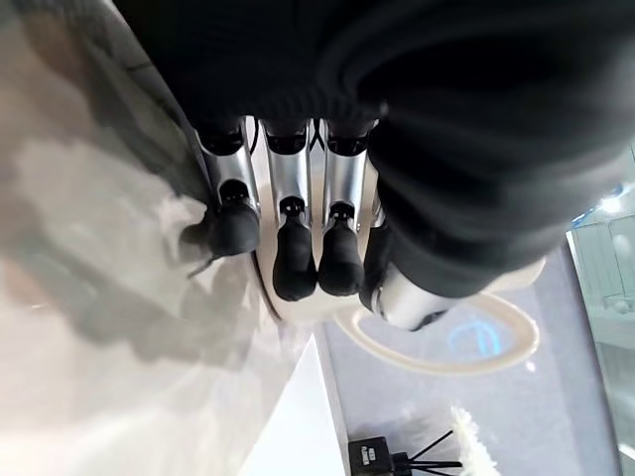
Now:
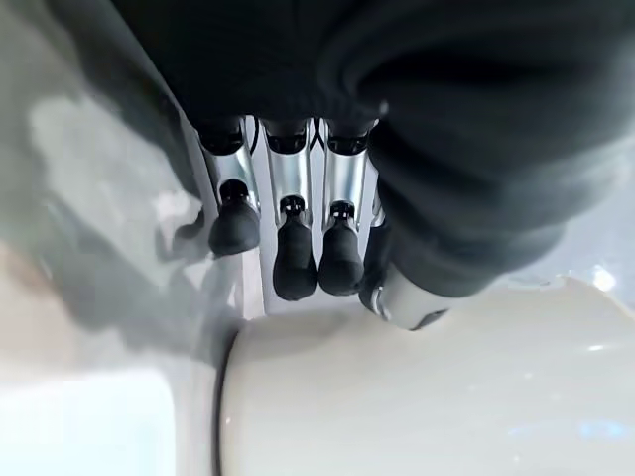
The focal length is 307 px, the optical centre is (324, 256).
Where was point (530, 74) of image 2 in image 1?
on the gripper
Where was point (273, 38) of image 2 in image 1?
on the gripper
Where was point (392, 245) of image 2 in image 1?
on the gripper
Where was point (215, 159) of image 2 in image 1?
on the gripper
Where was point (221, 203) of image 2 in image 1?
on the gripper
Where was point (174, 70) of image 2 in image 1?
on the gripper
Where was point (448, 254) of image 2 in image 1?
on the gripper
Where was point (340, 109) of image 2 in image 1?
on the gripper
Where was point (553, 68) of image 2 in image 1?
on the gripper
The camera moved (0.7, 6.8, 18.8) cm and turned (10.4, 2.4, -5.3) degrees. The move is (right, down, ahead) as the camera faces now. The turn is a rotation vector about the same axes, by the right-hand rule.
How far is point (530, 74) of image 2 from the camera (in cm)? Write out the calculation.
In image 1: it moves with the camera, so can't triangulate
Estimated depth ≈ 4.3 cm
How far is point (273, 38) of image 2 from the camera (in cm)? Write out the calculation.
In image 1: it moves with the camera, so can't triangulate
Estimated depth ≈ 5.9 cm
